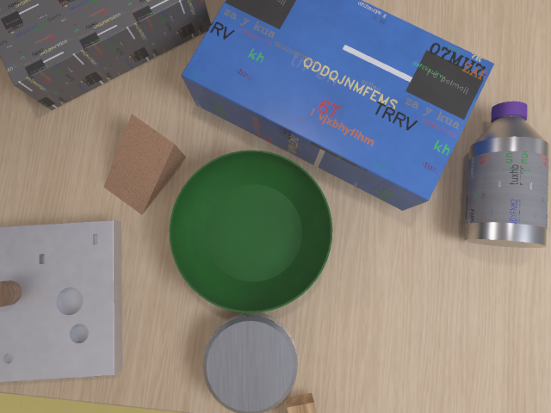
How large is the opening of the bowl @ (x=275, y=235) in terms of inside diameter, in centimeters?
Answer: roughly 14 centimeters
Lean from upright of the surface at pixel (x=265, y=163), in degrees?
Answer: roughly 29°
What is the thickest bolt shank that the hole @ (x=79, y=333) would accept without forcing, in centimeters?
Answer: roughly 2 centimeters
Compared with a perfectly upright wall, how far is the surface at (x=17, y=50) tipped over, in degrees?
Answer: roughly 90°
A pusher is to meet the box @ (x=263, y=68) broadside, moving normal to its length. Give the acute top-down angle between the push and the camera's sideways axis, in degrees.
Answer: roughly 62°
